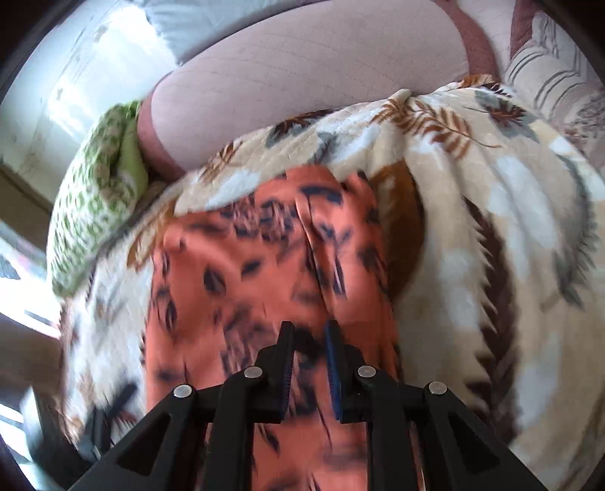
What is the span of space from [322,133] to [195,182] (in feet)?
0.76

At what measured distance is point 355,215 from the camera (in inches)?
5.85

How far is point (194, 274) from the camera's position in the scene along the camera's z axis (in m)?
0.19

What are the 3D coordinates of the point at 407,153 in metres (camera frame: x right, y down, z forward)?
(0.113, -0.126, 0.221)

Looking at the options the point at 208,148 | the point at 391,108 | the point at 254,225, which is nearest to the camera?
the point at 254,225

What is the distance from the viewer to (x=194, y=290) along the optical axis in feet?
0.58

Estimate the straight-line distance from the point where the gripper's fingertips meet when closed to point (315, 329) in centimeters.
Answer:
0.5

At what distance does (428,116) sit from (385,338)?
0.925ft

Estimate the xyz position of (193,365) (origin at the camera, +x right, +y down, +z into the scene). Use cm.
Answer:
(-8.5, 7.4, 14.8)

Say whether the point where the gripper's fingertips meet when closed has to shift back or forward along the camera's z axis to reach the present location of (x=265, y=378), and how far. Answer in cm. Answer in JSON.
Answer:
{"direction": "back", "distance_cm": 5.5}

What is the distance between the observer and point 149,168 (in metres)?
0.42

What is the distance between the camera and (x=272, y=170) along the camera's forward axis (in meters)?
0.29

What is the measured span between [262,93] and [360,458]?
1.562 ft

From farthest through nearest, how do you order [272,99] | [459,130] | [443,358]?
[272,99] → [459,130] → [443,358]

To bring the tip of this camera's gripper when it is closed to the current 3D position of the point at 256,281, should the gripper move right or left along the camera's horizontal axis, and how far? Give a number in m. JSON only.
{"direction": "left", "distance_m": 0.038}

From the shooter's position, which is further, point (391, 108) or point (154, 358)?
point (391, 108)

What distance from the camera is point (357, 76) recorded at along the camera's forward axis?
0.29 meters

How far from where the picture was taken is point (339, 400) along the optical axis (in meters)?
0.07

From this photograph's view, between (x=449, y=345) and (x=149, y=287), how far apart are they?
0.38 m

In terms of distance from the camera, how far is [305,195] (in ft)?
0.55

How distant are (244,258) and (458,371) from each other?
0.18 meters

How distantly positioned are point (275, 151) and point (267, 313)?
0.25 metres

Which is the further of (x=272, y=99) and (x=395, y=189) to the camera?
(x=272, y=99)

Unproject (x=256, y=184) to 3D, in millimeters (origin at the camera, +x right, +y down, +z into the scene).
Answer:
(-67, -108, 288)

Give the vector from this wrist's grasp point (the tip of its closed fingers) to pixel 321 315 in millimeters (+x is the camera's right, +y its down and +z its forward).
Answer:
(8, -8, 5)

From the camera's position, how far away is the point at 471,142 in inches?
7.51

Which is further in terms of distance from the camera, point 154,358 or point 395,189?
point 395,189
